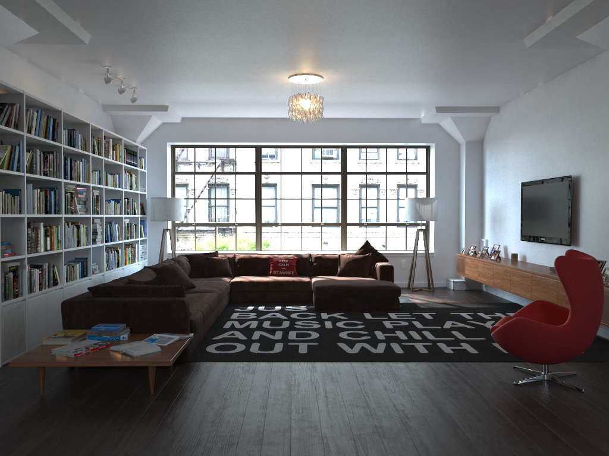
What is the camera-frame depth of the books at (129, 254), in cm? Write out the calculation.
Edge pixels: (129, 244), (129, 264)
True size parallel to the image plane ≈ 31.4 cm
Size in pixels = 264 - 244 = 20 px
Focal length ≈ 530 px
Distance = focal length × true size / size in pixels = 530 × 31.4 / 20 = 832.1 cm
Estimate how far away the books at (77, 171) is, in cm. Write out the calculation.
Edge pixels: (76, 159), (76, 181)
True size parallel to the image plane ≈ 25.7 cm
Size in pixels = 181 - 159 = 22 px
Distance = focal length × true size / size in pixels = 530 × 25.7 / 22 = 619.1 cm
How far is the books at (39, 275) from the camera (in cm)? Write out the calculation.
Edge pixels: (37, 263), (37, 292)
True size parallel to the image plane ≈ 28.8 cm
Size in pixels = 292 - 263 = 29 px
Distance = focal length × true size / size in pixels = 530 × 28.8 / 29 = 526.3 cm
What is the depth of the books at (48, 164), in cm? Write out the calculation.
Edge pixels: (48, 151), (48, 176)
True size parallel to the image plane ≈ 26.6 cm
Size in pixels = 176 - 151 = 25 px
Distance = focal length × true size / size in pixels = 530 × 26.6 / 25 = 563.9 cm
